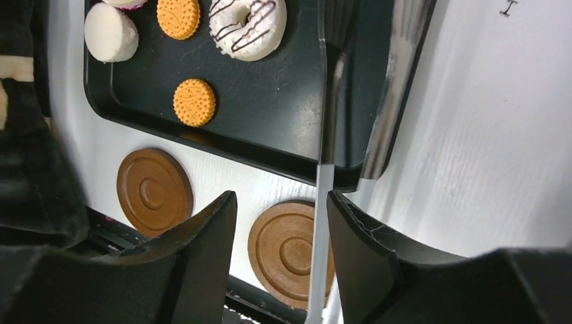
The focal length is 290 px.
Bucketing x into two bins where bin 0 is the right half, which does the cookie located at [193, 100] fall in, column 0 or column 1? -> Column 1.
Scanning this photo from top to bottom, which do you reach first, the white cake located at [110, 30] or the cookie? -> The white cake.
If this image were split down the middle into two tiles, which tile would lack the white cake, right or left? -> Right.
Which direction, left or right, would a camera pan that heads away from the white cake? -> Right.
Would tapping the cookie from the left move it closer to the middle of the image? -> Yes.
